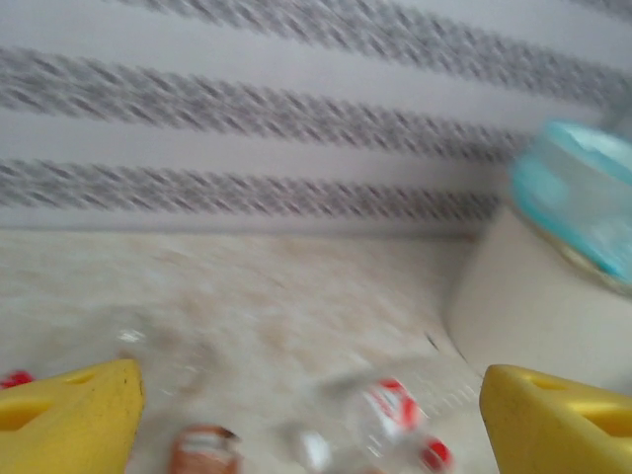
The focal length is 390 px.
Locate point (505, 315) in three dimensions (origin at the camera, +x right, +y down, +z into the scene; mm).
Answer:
(239, 92, 472)

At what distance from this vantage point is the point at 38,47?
413 mm

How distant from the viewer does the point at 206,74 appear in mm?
483

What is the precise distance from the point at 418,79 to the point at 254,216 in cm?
32.9

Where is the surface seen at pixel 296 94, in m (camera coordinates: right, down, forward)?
(-0.017, -0.201, 0.535)

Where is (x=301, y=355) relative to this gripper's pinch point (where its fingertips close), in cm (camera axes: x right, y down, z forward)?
(-1.0, 10.7, 38.6)

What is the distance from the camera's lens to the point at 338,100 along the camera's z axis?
0.559m

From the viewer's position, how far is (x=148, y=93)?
0.475 metres

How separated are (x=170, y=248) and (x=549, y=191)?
19.26 inches

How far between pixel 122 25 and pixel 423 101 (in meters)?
0.424

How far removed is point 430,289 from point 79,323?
0.511 meters

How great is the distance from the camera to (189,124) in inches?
20.27

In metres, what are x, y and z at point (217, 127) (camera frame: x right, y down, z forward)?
(-0.125, -0.154, 0.530)

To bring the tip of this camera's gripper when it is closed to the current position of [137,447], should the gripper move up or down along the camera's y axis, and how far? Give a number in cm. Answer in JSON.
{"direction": "down", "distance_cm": 15.3}

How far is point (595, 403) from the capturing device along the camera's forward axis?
0.071 m

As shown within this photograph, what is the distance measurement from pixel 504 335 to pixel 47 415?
0.510 m

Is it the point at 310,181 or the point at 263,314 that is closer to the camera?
the point at 263,314

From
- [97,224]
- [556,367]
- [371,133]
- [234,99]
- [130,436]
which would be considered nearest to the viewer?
[130,436]

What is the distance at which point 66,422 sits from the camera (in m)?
0.065

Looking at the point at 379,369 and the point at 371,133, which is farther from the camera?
the point at 371,133

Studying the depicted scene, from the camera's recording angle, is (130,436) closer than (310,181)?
Yes

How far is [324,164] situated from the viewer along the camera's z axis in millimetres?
618

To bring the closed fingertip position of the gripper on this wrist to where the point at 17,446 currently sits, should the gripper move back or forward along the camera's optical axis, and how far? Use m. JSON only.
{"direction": "back", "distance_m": 0.037}

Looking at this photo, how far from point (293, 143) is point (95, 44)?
0.274 m

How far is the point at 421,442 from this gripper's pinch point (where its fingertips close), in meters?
0.358

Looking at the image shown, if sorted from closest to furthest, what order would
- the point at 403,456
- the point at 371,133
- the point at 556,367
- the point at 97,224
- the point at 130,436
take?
the point at 130,436 → the point at 403,456 → the point at 556,367 → the point at 97,224 → the point at 371,133

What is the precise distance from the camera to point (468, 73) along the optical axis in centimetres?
59.7
